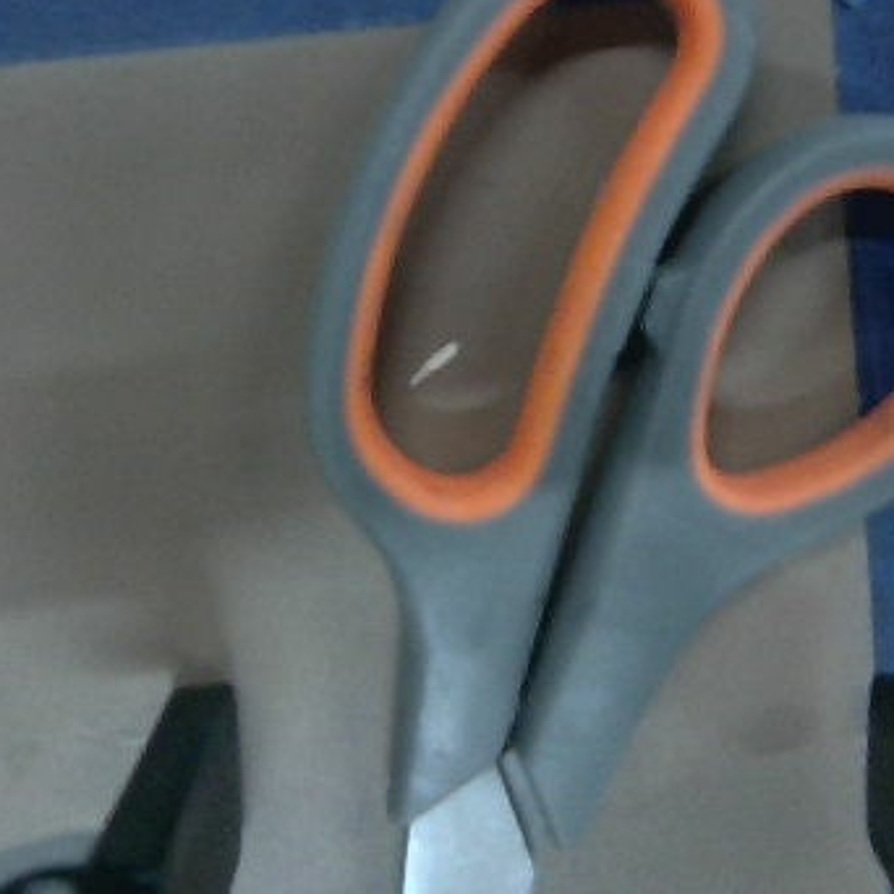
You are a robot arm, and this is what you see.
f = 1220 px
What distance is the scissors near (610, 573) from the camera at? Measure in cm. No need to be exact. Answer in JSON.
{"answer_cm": 14}
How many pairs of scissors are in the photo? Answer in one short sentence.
There is one pair of scissors.
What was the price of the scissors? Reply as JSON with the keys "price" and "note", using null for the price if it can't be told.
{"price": null, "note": "The photo doesn't show what the scissors cost."}
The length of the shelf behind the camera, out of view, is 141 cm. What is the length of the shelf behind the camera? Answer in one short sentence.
The shelf behind the camera is 141 cm long.
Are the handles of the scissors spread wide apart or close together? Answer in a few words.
Close together.
